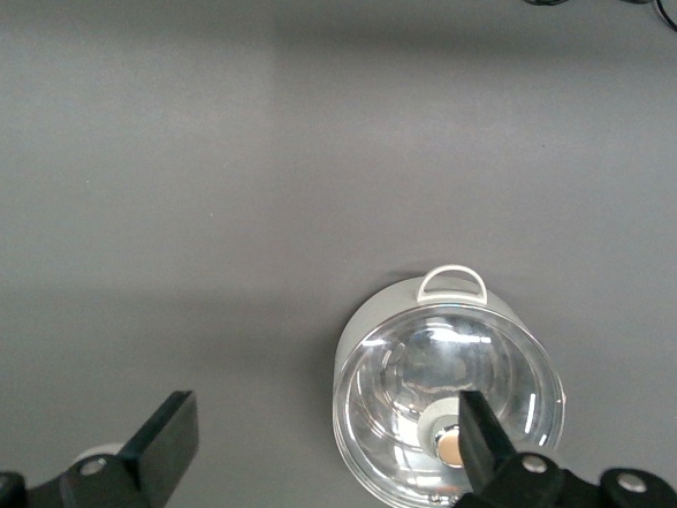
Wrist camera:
point 170,446 observed depth	13 cm
point 668,65 camera depth	52 cm
point 179,76 range from camera	54 cm
greater camera distance (point 663,8, point 100,383)	Point 100,383
measured depth of point 509,478	10 cm
